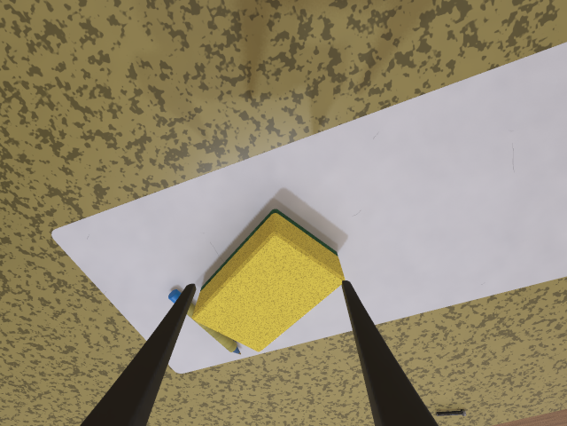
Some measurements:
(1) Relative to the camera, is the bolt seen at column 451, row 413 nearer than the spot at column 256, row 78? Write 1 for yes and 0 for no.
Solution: 0
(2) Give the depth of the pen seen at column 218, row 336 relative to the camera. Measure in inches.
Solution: 11.6 inches
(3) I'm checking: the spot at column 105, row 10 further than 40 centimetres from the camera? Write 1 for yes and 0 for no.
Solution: 0
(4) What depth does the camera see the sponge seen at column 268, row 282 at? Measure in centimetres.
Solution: 22.5 centimetres
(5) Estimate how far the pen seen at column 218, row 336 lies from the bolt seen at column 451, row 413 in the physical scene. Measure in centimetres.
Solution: 33.7 centimetres
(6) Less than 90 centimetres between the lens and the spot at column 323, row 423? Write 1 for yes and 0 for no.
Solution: 1
